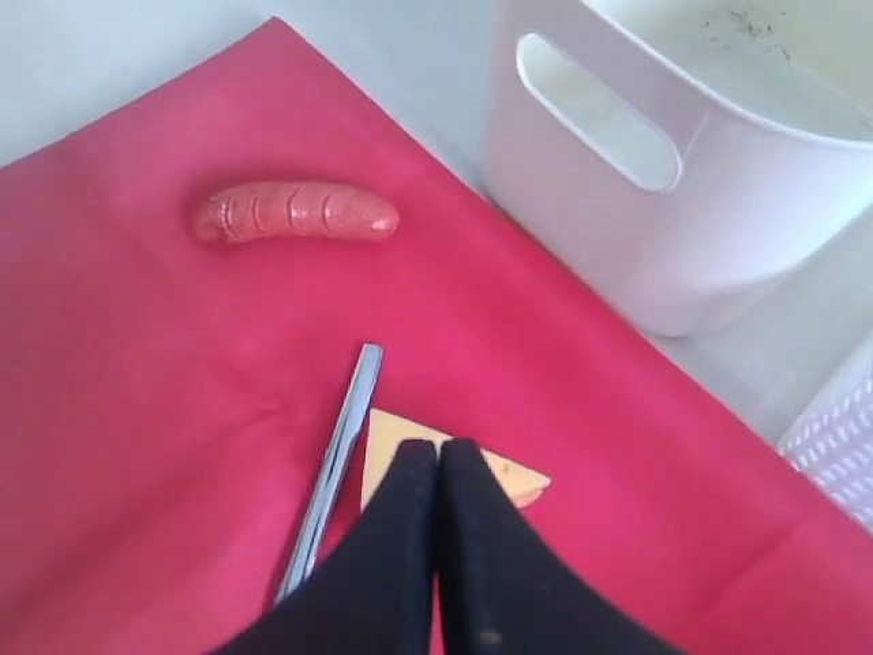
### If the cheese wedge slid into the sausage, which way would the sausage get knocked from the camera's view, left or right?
Left

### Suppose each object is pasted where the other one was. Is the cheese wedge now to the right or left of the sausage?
Left

